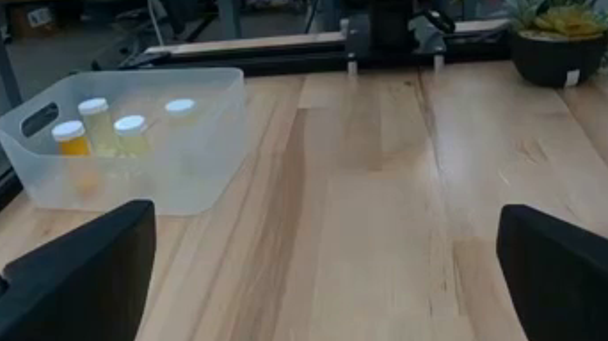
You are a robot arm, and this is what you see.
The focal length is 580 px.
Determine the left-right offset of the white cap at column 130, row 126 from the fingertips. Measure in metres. left: 0.143 metres
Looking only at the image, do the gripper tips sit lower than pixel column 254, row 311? no
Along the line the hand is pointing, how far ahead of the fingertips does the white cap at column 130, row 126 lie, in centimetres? 35.9 centimetres
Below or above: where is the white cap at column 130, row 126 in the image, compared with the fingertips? above
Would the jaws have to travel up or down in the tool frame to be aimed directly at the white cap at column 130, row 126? down
